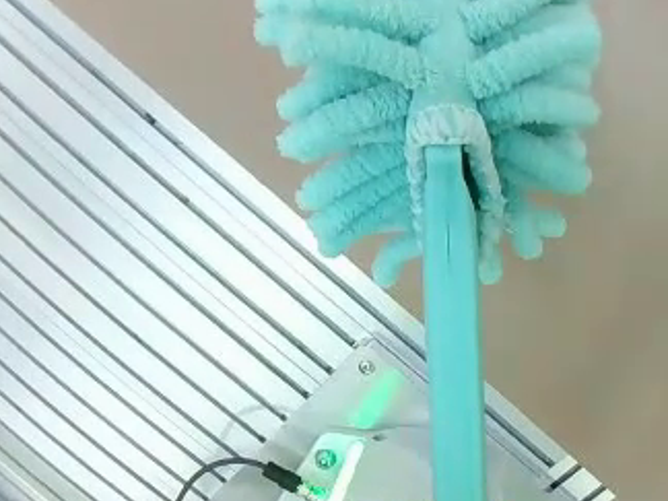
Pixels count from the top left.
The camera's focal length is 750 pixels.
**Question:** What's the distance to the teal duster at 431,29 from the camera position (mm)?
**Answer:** 127 mm.

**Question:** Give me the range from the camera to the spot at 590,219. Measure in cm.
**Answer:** The camera is 33.9 cm from the spot at 590,219.

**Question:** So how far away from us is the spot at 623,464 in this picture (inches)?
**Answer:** I'd estimate 14.9 in.

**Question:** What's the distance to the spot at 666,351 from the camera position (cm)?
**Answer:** Around 35.2 cm.

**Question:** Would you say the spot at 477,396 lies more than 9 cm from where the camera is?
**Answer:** Yes

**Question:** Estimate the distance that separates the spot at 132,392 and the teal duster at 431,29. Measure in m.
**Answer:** Close to 0.532 m.

